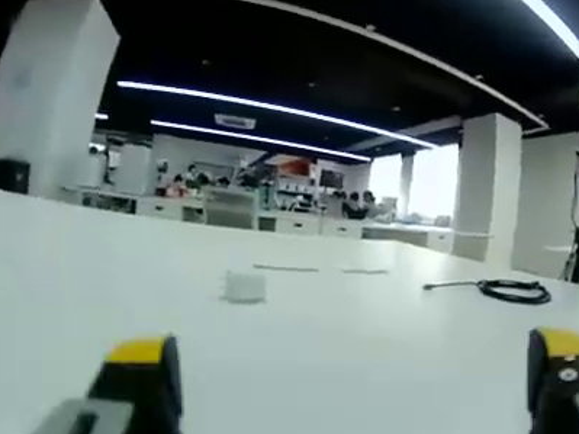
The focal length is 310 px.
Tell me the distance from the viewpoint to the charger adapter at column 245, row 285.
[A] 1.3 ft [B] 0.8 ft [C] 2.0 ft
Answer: A
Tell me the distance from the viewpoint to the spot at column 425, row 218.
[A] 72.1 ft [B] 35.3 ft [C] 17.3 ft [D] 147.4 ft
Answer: C
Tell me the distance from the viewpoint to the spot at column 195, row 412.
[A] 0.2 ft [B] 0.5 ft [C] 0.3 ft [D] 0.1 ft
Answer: B
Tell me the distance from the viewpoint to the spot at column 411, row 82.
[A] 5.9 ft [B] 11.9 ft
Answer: B
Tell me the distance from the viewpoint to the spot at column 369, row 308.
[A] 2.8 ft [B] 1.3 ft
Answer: B
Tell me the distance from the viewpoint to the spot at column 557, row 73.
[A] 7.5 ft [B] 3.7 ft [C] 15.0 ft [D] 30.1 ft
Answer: A
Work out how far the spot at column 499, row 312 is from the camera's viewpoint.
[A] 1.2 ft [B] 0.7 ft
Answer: A
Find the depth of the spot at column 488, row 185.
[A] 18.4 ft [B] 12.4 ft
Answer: B
